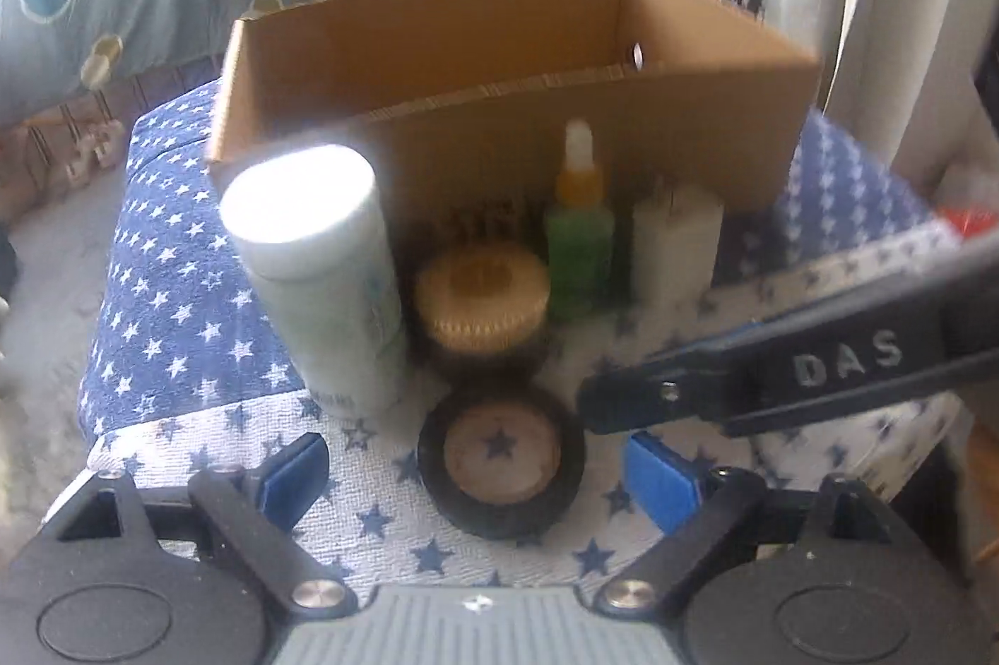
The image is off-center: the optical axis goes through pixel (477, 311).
(1) Output the position of the white bottle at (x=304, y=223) relative to the camera: x, y, z in cm, axes x right, y up, z backward.
Solution: (-5.3, 2.9, -15.5)
